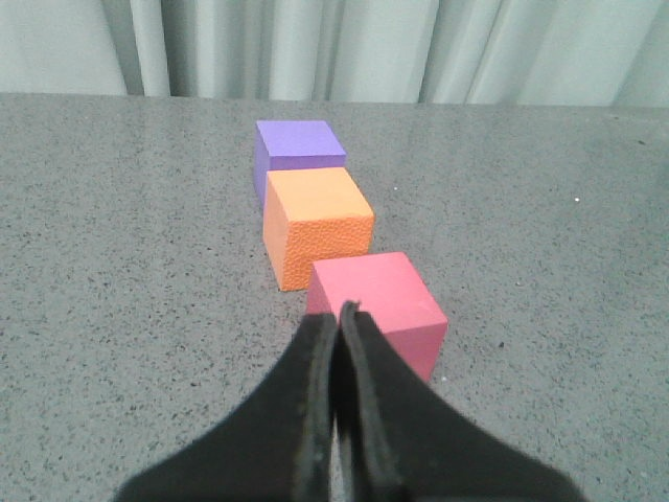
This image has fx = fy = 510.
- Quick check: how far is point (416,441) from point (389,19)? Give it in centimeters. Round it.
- ~60cm
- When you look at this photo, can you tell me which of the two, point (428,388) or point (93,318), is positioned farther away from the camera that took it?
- point (93,318)
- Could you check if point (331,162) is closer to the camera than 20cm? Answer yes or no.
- no
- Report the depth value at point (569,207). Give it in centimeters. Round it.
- ~49cm
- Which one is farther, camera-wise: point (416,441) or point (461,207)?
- point (461,207)
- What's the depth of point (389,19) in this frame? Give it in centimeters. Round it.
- ~60cm
